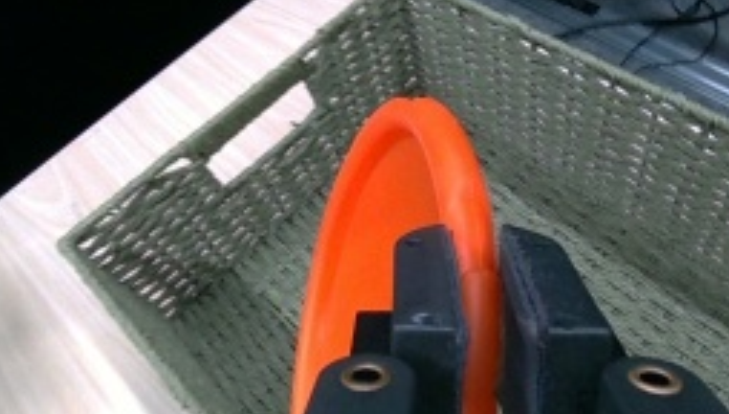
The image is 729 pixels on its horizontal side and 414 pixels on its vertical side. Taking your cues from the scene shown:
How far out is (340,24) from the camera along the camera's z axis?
1.279 ft

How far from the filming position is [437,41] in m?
0.42

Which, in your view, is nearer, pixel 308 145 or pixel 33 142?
pixel 308 145

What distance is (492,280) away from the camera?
0.09 meters

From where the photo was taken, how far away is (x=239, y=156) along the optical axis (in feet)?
1.68

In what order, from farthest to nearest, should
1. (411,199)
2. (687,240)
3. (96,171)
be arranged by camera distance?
1. (96,171)
2. (687,240)
3. (411,199)

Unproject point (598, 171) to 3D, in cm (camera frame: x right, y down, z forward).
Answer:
(14.4, -2.2, 37.6)

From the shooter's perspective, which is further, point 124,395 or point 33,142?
point 33,142

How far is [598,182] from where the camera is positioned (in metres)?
0.38

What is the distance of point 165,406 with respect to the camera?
1.338 ft

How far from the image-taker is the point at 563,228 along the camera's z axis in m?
0.40

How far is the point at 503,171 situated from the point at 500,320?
351 mm

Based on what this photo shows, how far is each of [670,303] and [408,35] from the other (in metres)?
0.24

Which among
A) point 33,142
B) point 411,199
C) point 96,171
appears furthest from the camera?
point 33,142

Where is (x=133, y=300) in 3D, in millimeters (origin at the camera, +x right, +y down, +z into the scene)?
(-131, 53, 363)

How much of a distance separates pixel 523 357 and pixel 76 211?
0.52 metres

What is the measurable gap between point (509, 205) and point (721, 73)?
1201 mm

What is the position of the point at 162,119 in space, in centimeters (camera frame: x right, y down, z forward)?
(-17.6, -7.6, 56.3)

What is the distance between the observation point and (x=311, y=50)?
38.3cm

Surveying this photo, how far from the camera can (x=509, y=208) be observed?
1.355ft

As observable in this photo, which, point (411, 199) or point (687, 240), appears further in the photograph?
point (687, 240)

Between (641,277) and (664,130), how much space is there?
9.9cm

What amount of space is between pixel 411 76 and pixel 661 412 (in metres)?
0.41
